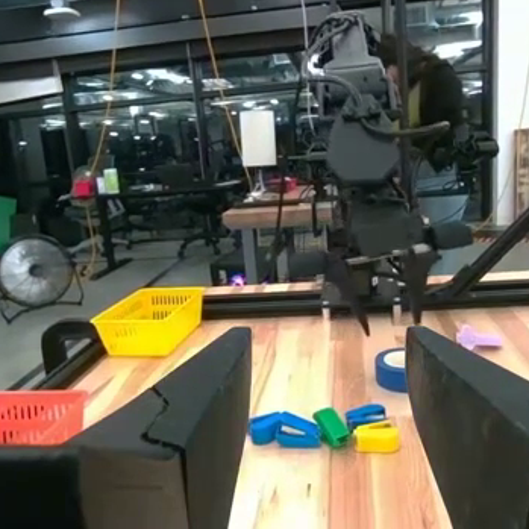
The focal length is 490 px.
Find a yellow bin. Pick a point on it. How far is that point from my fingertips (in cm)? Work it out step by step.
Where the fingertips would meet: at (332, 346), depth ≈ 11.0 cm
Yellow bin: at (143, 326), depth ≈ 65.9 cm
Forward = object depth − fingertip depth = 65.9 − 11.0 = 54.9 cm
Right of the fingertips ≈ -20.3 cm
Down from the fingertips ≈ 6.9 cm
Straight-line distance = √(forward² + right² + down²) = √(54.9² + (-20.3)² + 6.9²) = 58.9 cm
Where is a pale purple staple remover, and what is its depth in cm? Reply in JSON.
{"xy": [484, 340], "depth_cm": 61.5}
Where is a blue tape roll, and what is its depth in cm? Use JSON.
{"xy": [390, 361], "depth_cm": 56.6}
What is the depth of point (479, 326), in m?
0.671
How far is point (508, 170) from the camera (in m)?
4.572
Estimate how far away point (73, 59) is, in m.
4.634
